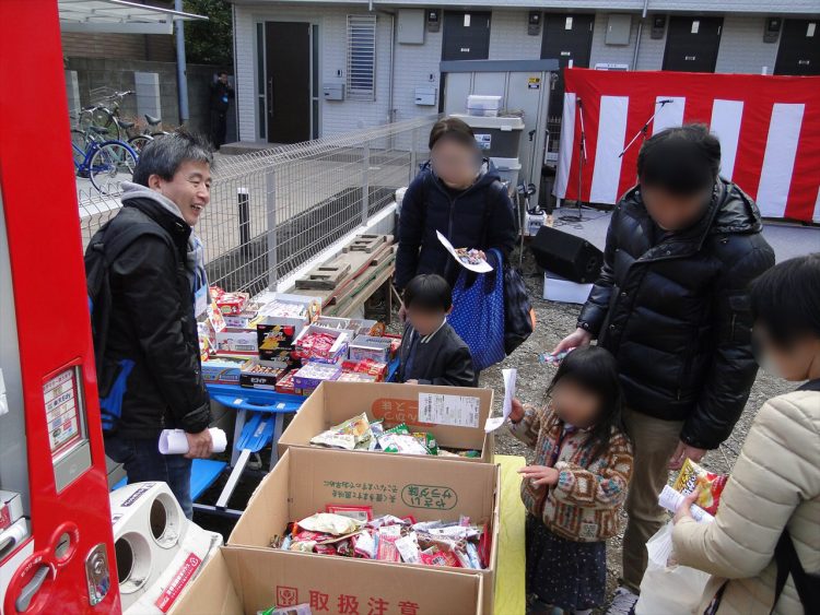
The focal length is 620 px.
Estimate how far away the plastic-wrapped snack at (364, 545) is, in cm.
214.1
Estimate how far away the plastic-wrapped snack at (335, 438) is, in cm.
262.1
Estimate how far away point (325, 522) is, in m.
2.270
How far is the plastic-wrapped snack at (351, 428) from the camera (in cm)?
273.8
